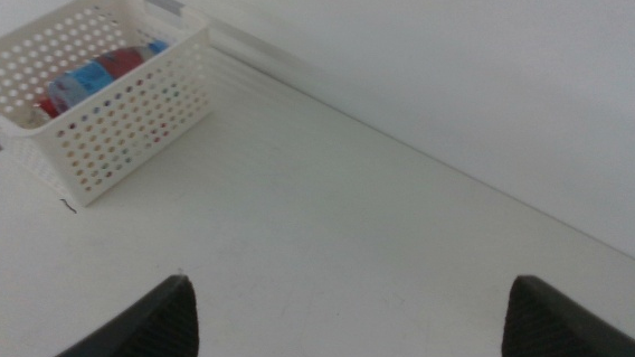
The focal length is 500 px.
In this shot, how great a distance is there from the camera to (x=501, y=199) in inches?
25.75

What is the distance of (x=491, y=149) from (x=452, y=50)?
0.132m

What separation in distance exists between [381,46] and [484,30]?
136mm

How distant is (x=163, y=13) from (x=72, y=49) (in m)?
0.132

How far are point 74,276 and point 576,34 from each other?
0.555 metres

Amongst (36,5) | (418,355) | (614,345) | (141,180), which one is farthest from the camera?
(36,5)

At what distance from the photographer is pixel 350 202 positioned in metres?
0.641

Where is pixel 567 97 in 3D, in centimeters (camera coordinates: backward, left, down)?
(-49.3, -24.4, -7.9)

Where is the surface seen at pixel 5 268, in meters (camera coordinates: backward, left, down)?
(-0.558, 0.340, 0.097)

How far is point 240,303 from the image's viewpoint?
21.19 inches

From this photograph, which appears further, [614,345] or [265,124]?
[265,124]

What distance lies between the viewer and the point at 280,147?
69.0 centimetres

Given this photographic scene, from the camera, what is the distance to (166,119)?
0.649m

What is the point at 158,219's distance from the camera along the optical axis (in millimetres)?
605

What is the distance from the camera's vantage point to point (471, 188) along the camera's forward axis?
0.665 meters

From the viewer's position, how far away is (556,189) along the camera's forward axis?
0.573 metres

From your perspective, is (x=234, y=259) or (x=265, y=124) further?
(x=265, y=124)
